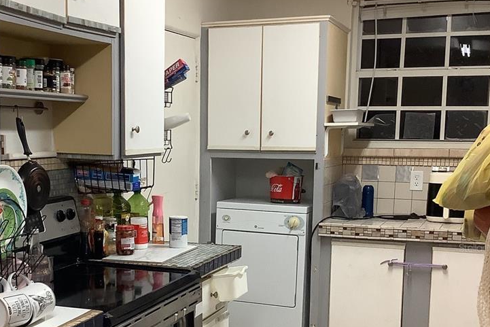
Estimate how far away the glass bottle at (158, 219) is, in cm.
357.2
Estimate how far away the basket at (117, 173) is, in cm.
331.2
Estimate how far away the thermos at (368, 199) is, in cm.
484.0
